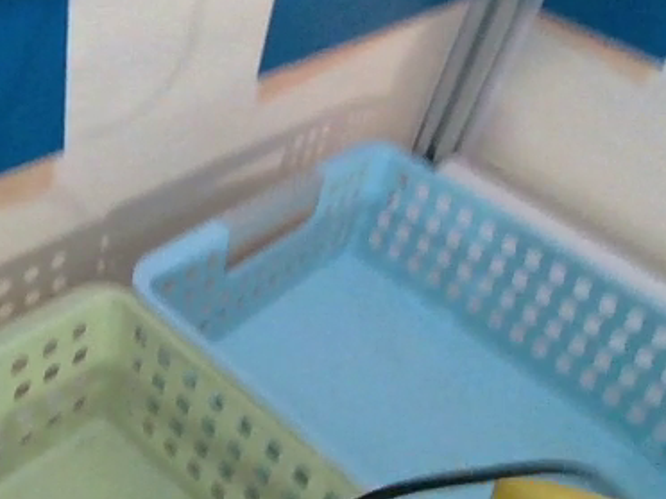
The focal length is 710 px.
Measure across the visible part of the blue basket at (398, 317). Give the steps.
True span ≈ 13.9 cm
Opposite edges: (431, 471), (562, 249)
Span in the image = sqrt((562 - 431)^2 + (471 - 249)^2) = 258 px
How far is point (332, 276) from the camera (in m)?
0.448
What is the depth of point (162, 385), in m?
0.302
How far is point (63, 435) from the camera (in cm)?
32.6
